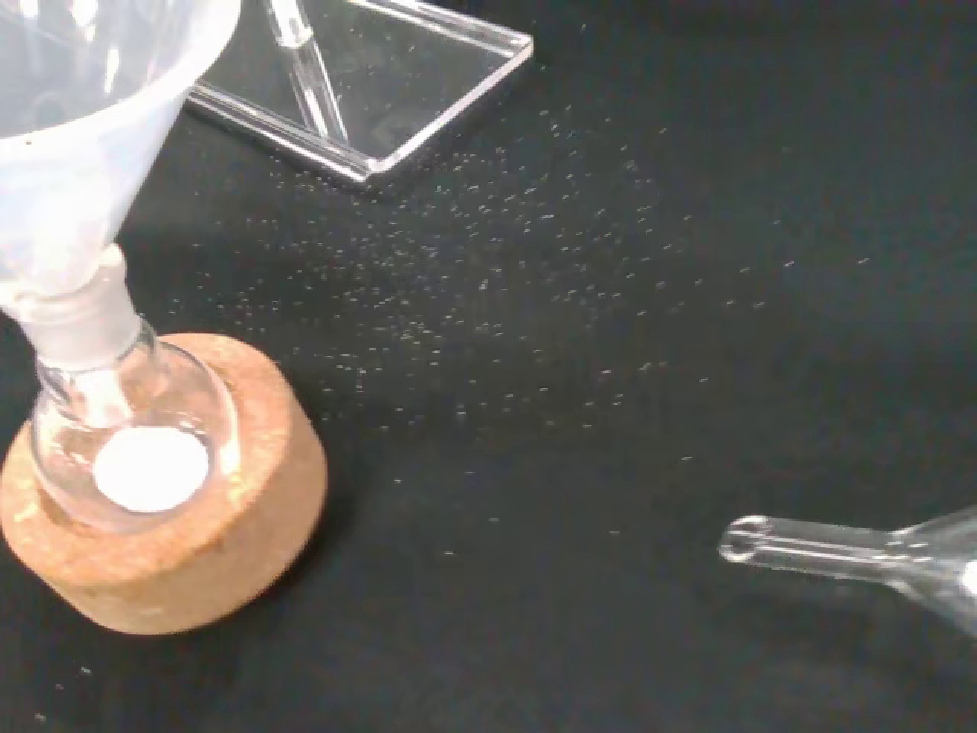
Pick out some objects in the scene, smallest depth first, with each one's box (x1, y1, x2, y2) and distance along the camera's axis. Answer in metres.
translucent plastic funnel: [0, 0, 240, 321]; 0.193 m
translucent plastic funnel: [719, 509, 977, 637]; 0.210 m
cork ring stand: [0, 334, 327, 635]; 0.223 m
clear glass funnel: [0, 0, 240, 533]; 0.224 m
round-bottom glass flask: [31, 321, 240, 533]; 0.225 m
clear plastic tray: [191, 0, 533, 182]; 0.385 m

